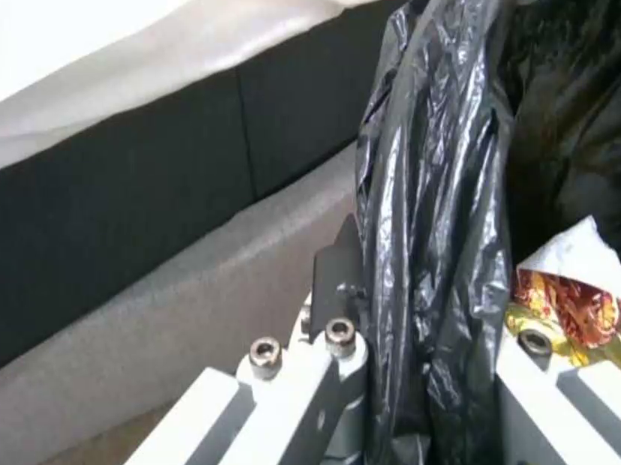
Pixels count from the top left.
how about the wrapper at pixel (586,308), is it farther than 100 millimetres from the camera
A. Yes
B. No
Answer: A
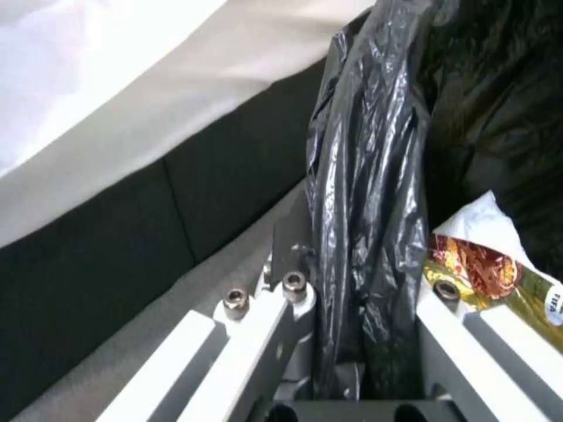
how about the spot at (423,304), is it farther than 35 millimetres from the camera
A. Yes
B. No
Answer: A
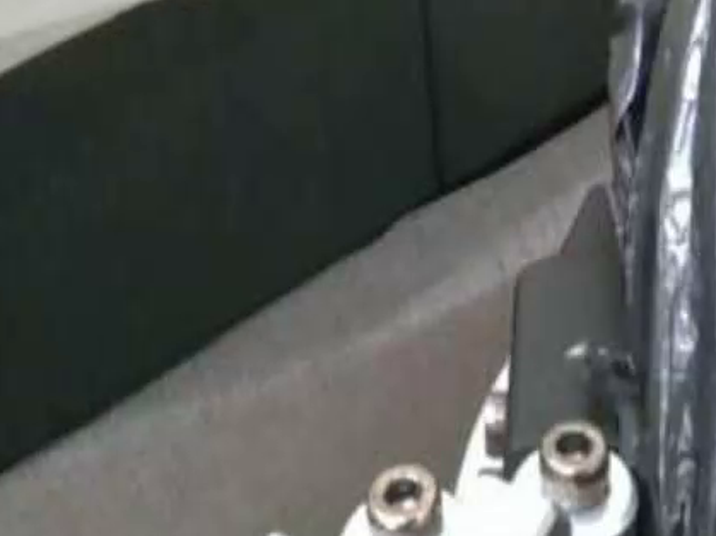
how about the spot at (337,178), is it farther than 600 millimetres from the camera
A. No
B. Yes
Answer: A
